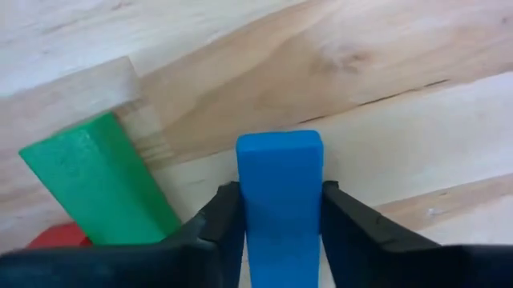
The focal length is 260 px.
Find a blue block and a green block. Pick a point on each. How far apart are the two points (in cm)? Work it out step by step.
Blue block: pixel (278, 155), depth ≈ 8.5 cm
Green block: pixel (86, 163), depth ≈ 8.7 cm
Difference in the image plane ≈ 6.5 cm
Depth difference = 8.7 - 8.5 = 0.2 cm
Straight-line distance = √(difference in the image plane² + depth difference²) = √(6.5² + 0.2²) = 6.5 cm
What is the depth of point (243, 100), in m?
0.093
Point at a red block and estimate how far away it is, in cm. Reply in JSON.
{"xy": [61, 235], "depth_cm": 10.7}
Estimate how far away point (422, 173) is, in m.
0.104
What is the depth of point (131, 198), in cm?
9.3
